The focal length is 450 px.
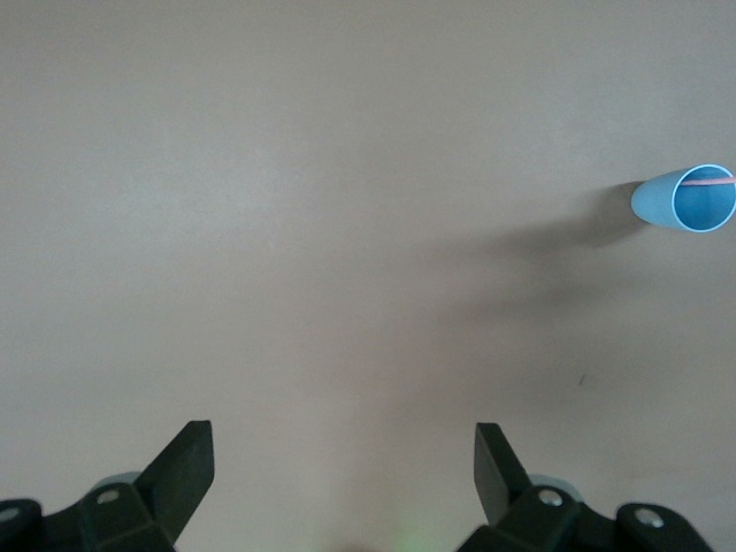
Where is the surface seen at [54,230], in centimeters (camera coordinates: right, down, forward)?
(-44.4, -7.1, 61.9)

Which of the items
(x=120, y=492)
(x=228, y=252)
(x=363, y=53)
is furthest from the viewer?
(x=228, y=252)

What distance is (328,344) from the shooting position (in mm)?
648

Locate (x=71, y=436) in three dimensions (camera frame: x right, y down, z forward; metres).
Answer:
(-0.454, 0.236, 0.669)

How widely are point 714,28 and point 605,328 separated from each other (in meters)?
0.419

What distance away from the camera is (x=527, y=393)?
661 mm

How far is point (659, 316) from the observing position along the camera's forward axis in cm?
64.3

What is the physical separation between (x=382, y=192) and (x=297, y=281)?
17.2cm

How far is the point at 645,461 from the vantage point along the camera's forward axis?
0.680 m

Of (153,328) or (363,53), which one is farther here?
(153,328)

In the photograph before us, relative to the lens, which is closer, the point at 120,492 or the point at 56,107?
the point at 120,492

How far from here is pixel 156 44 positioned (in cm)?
58.0

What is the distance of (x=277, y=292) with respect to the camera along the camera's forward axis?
635 millimetres

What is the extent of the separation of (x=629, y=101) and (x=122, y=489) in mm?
699

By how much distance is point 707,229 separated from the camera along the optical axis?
524mm

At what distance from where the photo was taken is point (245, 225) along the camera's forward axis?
0.619 meters

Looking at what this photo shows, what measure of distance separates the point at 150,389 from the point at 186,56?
47.0 centimetres
